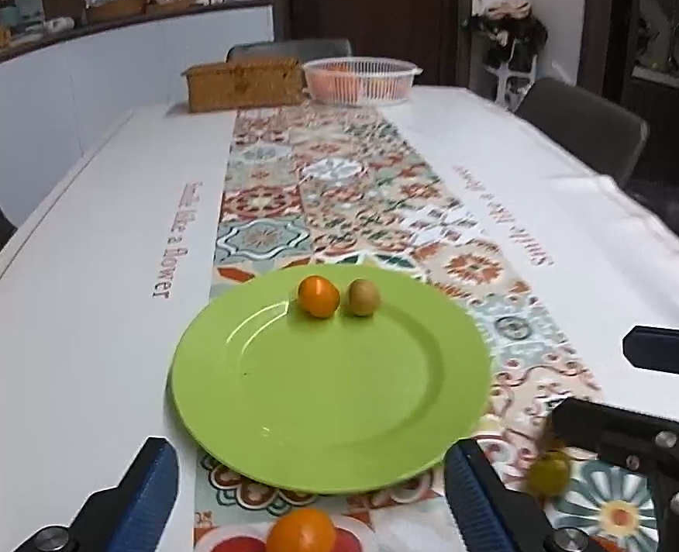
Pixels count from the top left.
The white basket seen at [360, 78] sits 98.0 centimeters from the camera.
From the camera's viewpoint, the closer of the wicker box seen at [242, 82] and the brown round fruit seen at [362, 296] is the brown round fruit.
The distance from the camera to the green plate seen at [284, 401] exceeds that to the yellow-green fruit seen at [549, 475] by 6.9 centimeters.
